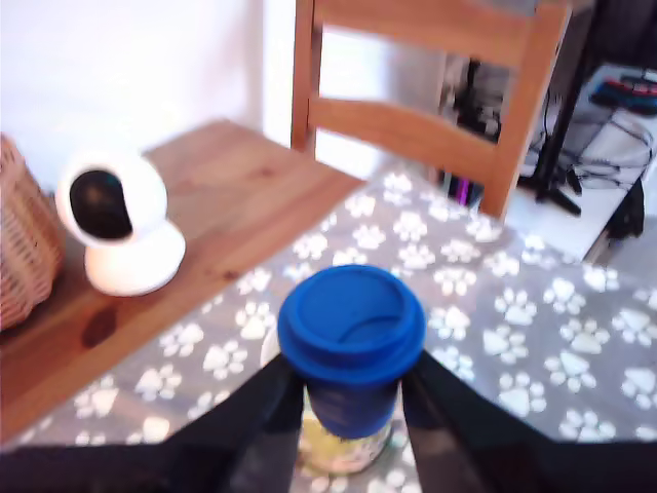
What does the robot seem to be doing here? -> It seems to be holding a blue cup-like object above another round item on the table.
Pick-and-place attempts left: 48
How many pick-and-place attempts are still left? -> There are 48 pick-and-place attempts left.
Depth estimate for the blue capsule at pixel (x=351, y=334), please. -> approximately 9.9 centimetres
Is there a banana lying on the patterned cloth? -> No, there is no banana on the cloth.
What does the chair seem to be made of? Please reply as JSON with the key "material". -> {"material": "wood"}
